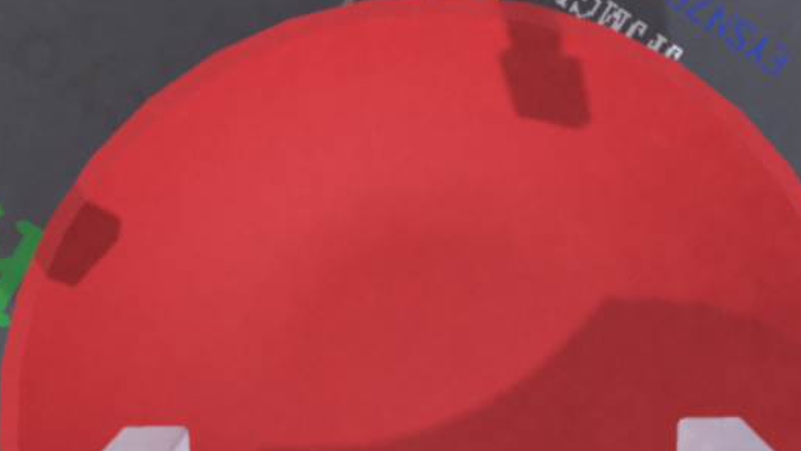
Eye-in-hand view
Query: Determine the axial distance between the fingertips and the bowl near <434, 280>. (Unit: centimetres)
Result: 4.4 centimeters
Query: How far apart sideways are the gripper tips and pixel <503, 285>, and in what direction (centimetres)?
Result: right by 1.5 centimeters
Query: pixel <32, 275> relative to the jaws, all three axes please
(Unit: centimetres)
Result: left by 6.4 centimeters; up by 2.5 centimeters; forward by 0.9 centimeters
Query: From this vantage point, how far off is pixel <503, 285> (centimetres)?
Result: 17.0 centimeters
